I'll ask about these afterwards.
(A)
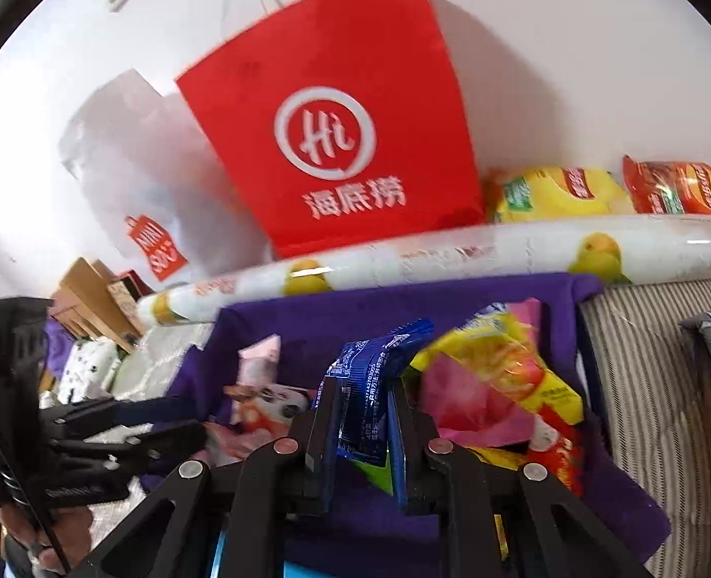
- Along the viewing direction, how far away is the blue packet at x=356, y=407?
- ~4.3 in
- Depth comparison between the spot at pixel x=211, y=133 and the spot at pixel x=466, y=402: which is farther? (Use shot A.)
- The spot at pixel x=211, y=133
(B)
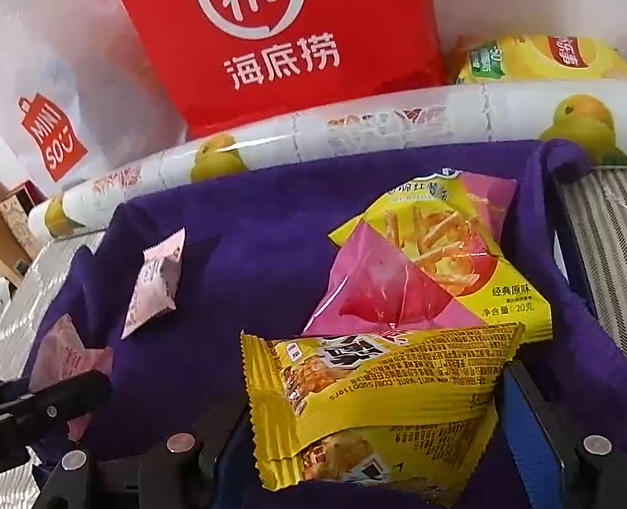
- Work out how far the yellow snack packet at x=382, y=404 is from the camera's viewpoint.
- ~3.3 in
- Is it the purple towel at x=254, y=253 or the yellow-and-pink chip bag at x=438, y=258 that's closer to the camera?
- The yellow-and-pink chip bag
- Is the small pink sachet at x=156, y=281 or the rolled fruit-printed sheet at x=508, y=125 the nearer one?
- The rolled fruit-printed sheet
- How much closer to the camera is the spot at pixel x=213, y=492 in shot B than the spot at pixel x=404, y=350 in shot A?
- 2.5 in
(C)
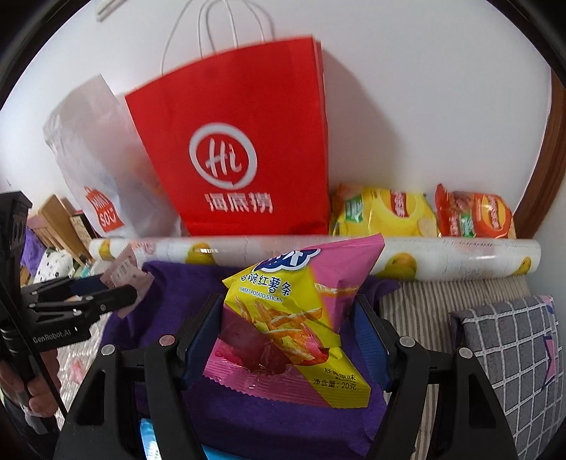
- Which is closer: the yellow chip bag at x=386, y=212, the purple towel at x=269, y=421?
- The purple towel
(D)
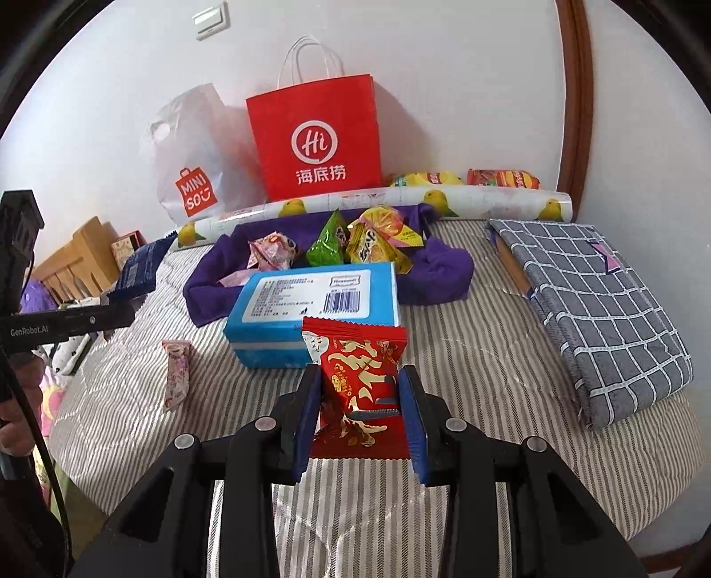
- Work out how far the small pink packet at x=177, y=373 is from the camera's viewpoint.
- ~9.3 in
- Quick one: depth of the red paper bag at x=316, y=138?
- ~16.4 in
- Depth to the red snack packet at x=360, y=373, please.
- ~4.6 in
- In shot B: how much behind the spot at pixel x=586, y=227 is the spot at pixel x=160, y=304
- ~1.9 in
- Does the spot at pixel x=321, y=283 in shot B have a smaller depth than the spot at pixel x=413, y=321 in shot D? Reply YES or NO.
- YES
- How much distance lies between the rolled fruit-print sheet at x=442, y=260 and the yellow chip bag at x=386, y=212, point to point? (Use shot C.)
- ~4.1 in
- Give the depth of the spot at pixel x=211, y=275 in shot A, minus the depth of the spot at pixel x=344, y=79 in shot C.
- 4.9 in
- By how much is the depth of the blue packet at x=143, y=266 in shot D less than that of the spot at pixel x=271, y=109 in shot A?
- 2.7 in
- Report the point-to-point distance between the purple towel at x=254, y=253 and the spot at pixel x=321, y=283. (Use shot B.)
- ~2.4 in
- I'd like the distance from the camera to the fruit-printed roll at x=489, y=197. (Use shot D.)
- ~16.6 in
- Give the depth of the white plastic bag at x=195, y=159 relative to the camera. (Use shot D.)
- ~15.9 in
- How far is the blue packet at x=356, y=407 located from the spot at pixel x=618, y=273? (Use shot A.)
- ~8.8 in
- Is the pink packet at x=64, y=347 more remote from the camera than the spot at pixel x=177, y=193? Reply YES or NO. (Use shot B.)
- NO
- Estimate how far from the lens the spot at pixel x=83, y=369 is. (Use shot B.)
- ~6.8 in
